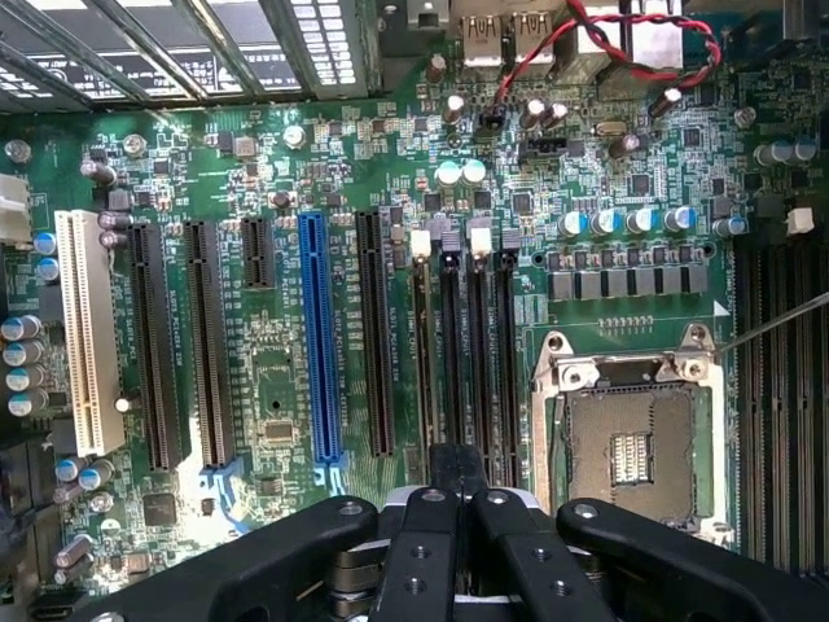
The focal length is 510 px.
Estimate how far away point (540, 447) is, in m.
0.197
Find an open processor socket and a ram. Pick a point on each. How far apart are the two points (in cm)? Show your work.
Open processor socket: pixel (632, 442), depth ≈ 19.9 cm
Ram: pixel (424, 363), depth ≈ 19.4 cm
Difference in the image plane ≈ 8.8 cm
Depth difference = 19.9 - 19.4 = 0.5 cm
Total distance = sqrt(difference in the image plane^2 + depth difference^2) = sqrt(8.8^2 + 0.5^2) = 8.8 cm
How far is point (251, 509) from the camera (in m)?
0.197
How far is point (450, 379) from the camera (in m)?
0.193
